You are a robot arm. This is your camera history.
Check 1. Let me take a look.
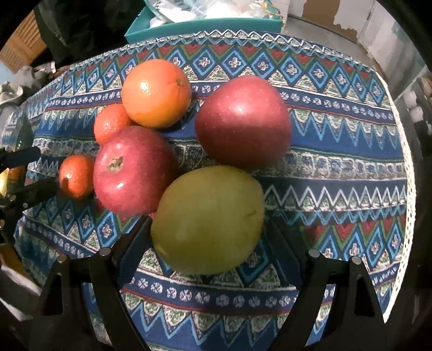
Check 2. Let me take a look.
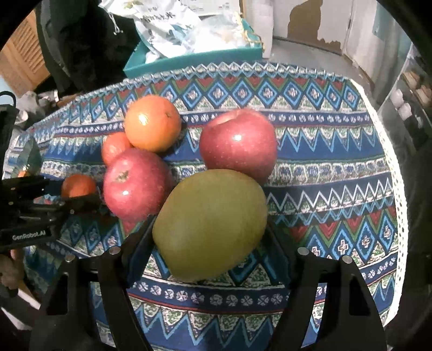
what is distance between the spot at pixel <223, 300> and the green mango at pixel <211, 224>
9.8 cm
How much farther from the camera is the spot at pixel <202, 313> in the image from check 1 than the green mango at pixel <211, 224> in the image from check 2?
2.4 cm
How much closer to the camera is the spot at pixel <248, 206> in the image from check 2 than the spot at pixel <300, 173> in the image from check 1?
4.8 cm
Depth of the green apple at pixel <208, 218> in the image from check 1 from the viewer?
8.1 cm
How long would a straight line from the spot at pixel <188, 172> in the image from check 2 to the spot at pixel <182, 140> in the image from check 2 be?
4.6 cm
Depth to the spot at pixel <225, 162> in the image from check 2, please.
12.8 cm
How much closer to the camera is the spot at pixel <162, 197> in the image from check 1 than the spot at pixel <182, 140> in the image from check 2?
10.4 cm
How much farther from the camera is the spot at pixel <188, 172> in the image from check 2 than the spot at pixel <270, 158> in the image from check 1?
8.4 cm
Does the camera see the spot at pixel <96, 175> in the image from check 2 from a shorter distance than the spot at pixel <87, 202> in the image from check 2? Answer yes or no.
no
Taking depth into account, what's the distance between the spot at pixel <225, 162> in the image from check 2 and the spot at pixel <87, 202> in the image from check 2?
14.4 cm
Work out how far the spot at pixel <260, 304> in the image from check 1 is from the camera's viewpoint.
10.8 cm
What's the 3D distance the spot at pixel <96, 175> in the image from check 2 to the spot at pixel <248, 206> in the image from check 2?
21.5 cm
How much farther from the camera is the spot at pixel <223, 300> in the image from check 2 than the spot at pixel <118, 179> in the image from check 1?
2.2 cm
